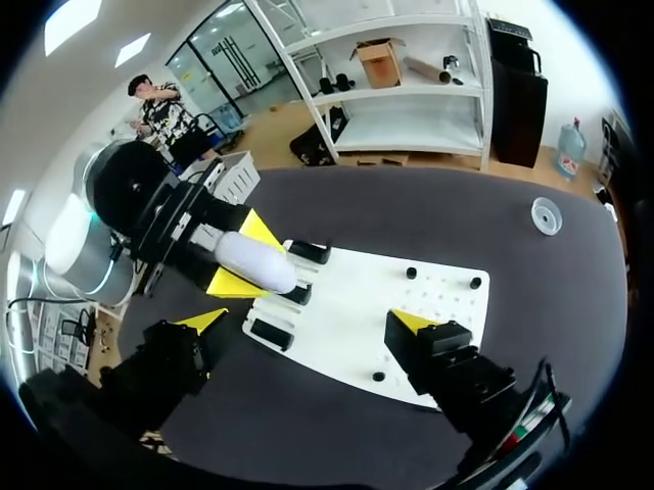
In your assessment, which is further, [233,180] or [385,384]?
[233,180]

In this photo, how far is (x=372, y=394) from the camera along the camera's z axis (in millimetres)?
180

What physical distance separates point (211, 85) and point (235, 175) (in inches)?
158.43

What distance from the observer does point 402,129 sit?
4.509ft

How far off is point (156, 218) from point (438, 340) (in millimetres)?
201

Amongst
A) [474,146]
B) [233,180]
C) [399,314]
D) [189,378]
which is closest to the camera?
[189,378]

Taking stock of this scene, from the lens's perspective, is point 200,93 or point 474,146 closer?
point 474,146

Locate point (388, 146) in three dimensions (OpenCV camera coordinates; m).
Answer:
(0.514, -0.639, 1.343)

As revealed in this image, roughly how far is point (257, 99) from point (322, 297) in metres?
4.11

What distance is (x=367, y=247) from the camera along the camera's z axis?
0.29m

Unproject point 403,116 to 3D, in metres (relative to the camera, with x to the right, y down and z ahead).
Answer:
(0.721, -0.994, 1.456)

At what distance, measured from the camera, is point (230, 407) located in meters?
0.22

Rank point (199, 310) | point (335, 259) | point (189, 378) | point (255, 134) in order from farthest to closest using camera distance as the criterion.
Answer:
point (255, 134) → point (199, 310) → point (335, 259) → point (189, 378)

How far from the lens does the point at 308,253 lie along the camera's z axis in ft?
0.95

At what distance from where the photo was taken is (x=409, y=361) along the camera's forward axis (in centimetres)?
7.7

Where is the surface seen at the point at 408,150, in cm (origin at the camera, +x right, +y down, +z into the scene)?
(68.8, -64.8, 139.4)

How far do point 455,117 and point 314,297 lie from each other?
5.816 ft

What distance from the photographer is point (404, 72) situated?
102.2cm

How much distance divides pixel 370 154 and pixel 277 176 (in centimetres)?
125.2

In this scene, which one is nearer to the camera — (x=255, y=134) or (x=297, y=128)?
(x=297, y=128)

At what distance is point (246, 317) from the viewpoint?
0.958 feet

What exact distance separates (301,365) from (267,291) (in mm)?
152

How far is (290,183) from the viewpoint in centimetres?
44.2
